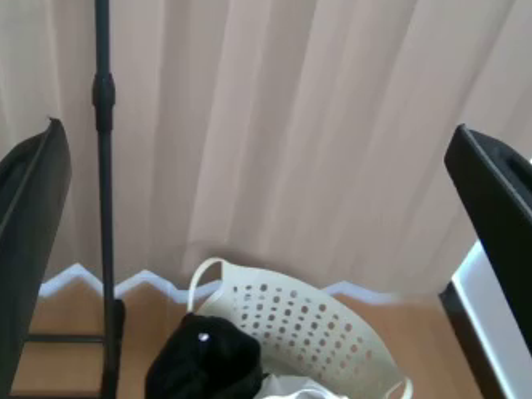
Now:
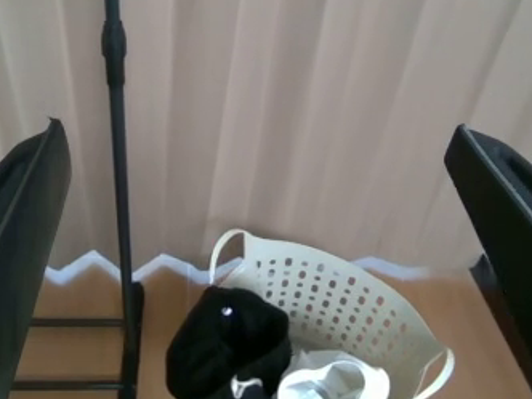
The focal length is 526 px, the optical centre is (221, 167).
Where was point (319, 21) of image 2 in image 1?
[300, 65]
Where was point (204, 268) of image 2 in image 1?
[183, 287]
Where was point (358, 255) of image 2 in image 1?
[331, 281]
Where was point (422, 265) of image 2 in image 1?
[392, 291]
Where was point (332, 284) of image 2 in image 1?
[304, 309]
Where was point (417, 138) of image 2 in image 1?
[390, 172]
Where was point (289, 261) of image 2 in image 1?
[264, 287]
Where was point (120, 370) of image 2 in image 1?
[100, 387]
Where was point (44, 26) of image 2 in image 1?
[37, 59]
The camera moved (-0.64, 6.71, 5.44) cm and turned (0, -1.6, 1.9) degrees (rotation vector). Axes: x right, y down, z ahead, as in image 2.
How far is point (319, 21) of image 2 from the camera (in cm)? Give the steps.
Same point in image 1: (300, 65)
Lens distortion: small
Without the rotation = (300, 65) rotated by (0, 1.6, -1.9) degrees = (312, 62)
Parallax in y = 62 - 21 = 41 px
Pixels from centre = 62 - 167 = -105 px
Depth = (focal length * move down - pixels from centre * move ahead) / parallax = (526 * 6.71 - (-105) * 5.44) / 41 = (3529.46 - (-571.2)) / 41 = 4100.66 / 41 = 100.0 cm
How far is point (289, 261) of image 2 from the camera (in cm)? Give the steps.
Same point in image 1: (264, 287)
Lens distortion: small
Without the rotation = (264, 287) rotated by (0, 1.6, -1.9) degrees = (283, 286)
Parallax in y = 286 - 261 = 25 px
Pixels from centre = 286 - 167 = 119 px
Depth = (focal length * move down - pixels from centre * move ahead) / parallax = (526 * 6.71 - 119 * 5.44) / 25 = (3529.46 - 647.36) / 25 = 2882.1 / 25 = 115.3 cm
